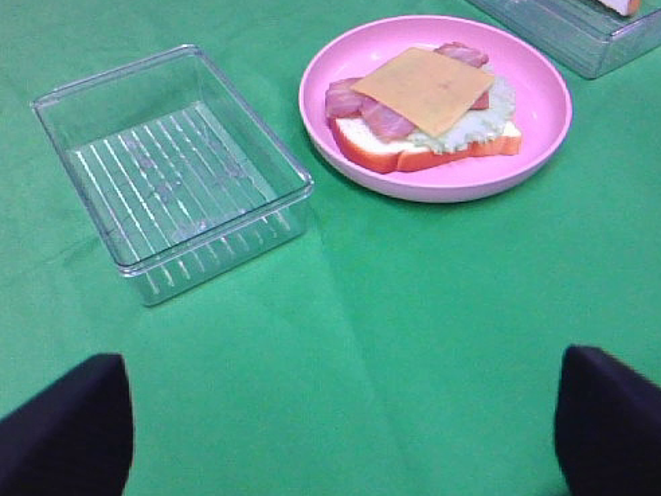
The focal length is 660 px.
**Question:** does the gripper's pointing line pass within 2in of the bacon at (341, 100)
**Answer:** Yes.

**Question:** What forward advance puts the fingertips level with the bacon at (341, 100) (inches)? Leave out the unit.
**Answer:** 16.6

